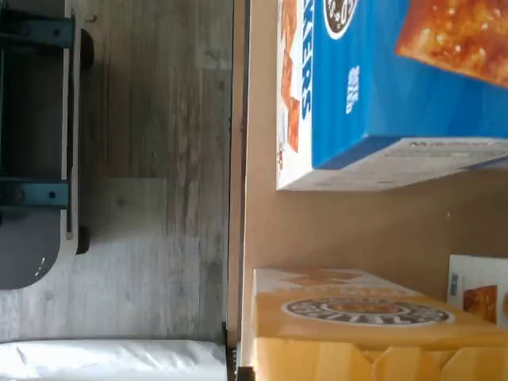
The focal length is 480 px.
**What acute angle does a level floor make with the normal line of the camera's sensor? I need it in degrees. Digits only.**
84

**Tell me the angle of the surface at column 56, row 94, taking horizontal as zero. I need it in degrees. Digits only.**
2

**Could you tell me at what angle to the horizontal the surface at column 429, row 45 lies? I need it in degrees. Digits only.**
14

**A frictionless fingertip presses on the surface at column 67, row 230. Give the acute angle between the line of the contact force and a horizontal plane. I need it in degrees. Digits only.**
1

